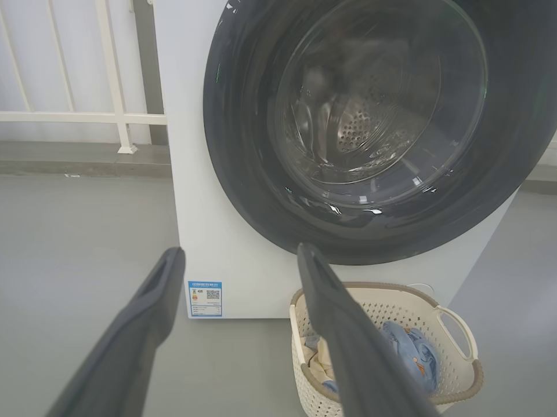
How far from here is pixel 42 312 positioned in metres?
0.59

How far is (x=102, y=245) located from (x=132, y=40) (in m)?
0.85

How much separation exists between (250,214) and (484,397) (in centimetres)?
57.5

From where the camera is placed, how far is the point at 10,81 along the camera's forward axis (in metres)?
1.09

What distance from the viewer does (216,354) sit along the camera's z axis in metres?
0.56

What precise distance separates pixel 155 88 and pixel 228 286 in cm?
102.4

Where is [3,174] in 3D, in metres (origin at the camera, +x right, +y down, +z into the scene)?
(-1.249, -0.160, 1.154)

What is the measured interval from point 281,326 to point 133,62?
1.20 m

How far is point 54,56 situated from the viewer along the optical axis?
3.554 feet

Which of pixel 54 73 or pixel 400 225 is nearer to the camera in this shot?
pixel 400 225

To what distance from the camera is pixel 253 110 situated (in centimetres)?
39.3

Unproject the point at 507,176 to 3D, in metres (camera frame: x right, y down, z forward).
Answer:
(0.342, -0.047, 0.451)

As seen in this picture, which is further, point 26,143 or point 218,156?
point 26,143

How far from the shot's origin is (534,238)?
1.10 m

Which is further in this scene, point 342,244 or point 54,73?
point 54,73

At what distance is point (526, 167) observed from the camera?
0.44m

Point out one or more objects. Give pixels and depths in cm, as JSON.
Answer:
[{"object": "low grey kerb", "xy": [24, 159], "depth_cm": 113.9}, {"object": "white barred railing", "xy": [24, 116], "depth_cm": 116.1}]

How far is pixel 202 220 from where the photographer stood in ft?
1.56
